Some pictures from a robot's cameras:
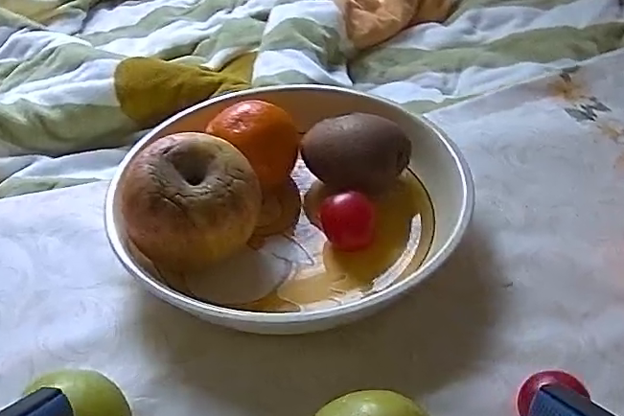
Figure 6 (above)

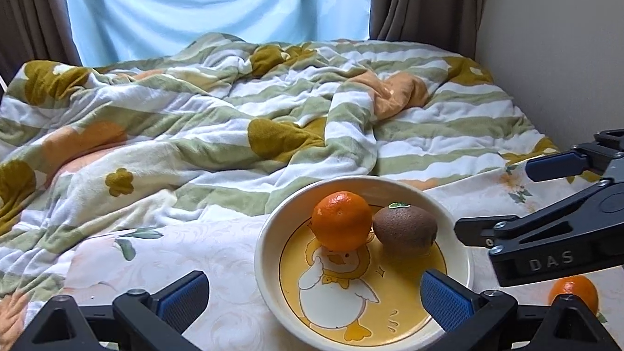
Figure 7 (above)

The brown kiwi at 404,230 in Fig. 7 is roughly 61 mm across.
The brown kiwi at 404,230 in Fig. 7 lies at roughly 302 mm from the camera.
